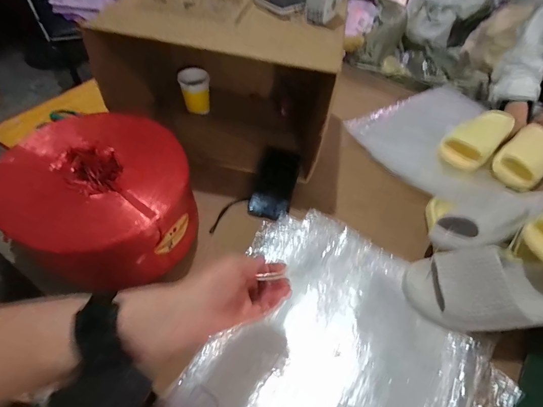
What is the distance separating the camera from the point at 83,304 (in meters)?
0.279

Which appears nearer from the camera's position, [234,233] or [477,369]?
[477,369]

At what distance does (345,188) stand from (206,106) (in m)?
0.379

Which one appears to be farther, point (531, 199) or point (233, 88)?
point (233, 88)

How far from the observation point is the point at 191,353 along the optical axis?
39.5cm

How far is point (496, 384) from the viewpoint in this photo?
0.413 m

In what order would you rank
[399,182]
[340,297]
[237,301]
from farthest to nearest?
1. [399,182]
2. [340,297]
3. [237,301]

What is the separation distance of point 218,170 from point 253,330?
363 mm

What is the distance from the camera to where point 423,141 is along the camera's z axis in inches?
29.55

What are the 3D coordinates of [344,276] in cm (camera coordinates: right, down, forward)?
(11.9, 11.9, 50.0)

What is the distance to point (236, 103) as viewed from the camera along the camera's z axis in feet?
2.893

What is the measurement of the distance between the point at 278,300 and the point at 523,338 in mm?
391

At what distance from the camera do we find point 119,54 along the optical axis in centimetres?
59.6

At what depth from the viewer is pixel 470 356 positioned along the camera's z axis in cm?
41.9

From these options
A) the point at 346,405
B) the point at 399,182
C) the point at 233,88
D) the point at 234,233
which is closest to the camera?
the point at 346,405

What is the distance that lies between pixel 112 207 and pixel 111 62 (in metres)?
0.305

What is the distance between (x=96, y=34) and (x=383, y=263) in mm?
600

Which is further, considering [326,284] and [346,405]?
[326,284]

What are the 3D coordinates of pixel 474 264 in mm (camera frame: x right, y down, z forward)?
(290, 88, 433)

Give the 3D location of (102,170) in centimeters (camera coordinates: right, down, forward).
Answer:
(-27.4, -5.3, 52.9)

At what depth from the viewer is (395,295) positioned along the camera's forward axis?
483mm

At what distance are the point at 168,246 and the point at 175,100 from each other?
424 millimetres

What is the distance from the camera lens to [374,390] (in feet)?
1.266
